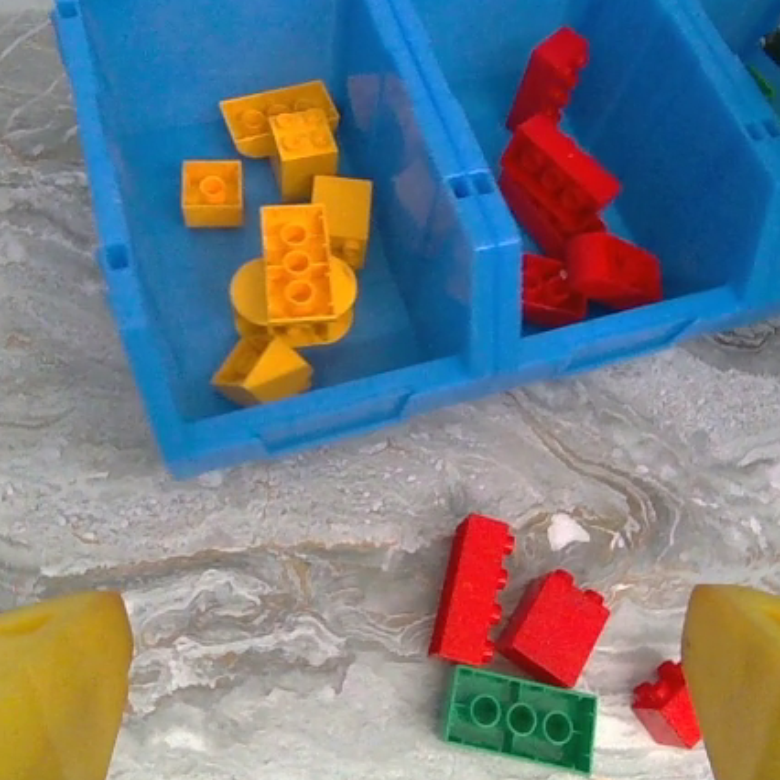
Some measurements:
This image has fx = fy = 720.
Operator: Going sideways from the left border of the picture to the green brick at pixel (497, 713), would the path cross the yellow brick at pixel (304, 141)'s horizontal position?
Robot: yes
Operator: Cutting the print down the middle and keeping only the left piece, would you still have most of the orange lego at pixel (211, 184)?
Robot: yes
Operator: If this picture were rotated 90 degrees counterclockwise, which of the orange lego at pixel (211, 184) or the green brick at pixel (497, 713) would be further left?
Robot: the orange lego
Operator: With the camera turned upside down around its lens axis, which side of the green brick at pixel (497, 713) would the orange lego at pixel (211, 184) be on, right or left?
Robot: right
